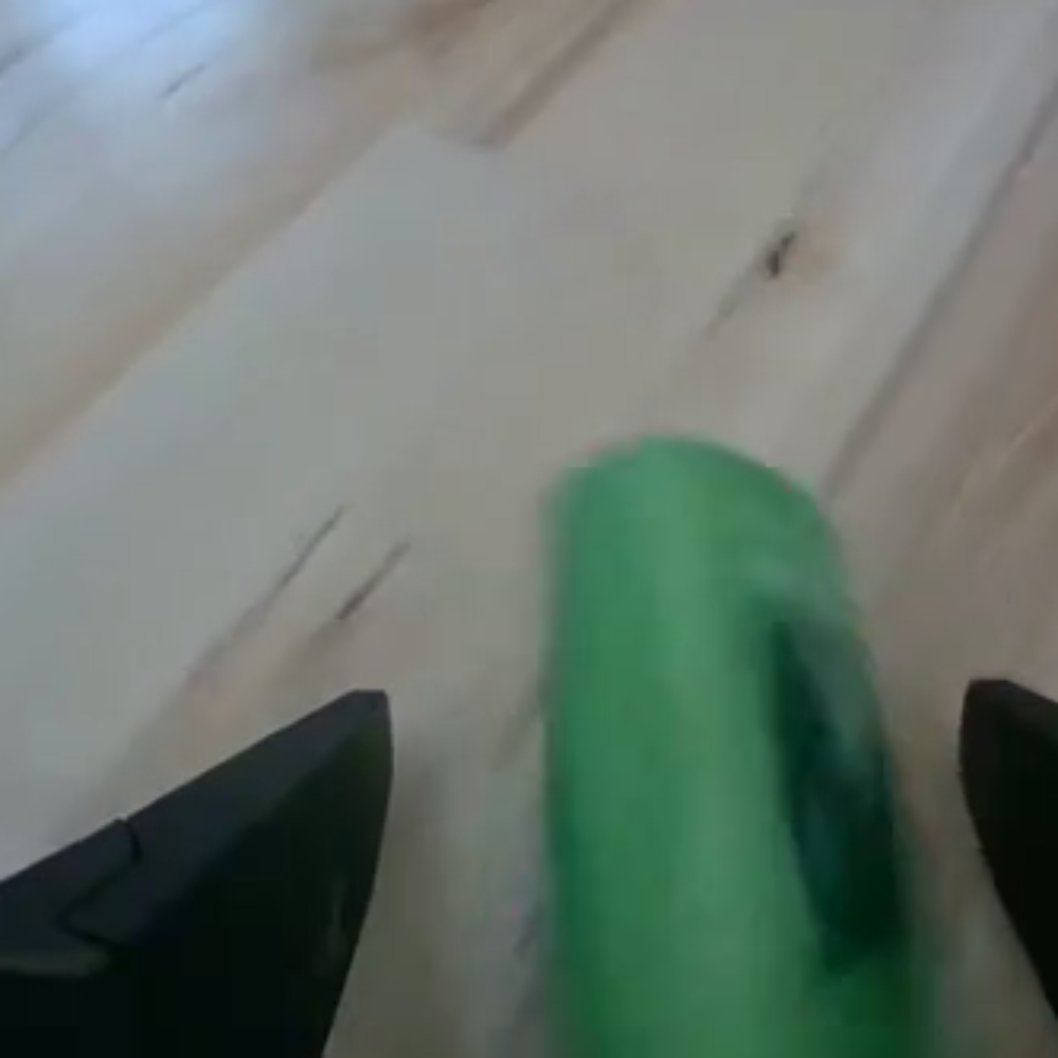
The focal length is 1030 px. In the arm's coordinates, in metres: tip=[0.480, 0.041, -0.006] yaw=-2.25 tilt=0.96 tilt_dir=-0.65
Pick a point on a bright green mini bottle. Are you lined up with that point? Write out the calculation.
Bright green mini bottle: pixel (716, 757)
Spot straight below the gripper: (690, 719)
Offset right in the picture ≈ 0.001 m
Offset up in the picture ≈ -0.013 m
Picture right, in the arm's axes = (cos(yaw), sin(yaw)) = (cos(-2.25), sin(-2.25)) = (-0.628, -0.778)
Picture up, in the arm's axes = (-sin(yaw), cos(yaw)) = (0.778, -0.628)
Move = offset right × picture right + offset up × picture up = 0.001 × (-0.628, -0.778) + (-0.013) × (0.778, -0.628) = (-0.011, 0.007) m
New position = tip + move = (0.480, 0.041) + (-0.011, 0.007) = (0.469, 0.048) m
Length of the move = √((-0.011)² + 0.007²) = 0.013 m
Lined up (within 0.02 m)? 0.013 < 0.02, so yes
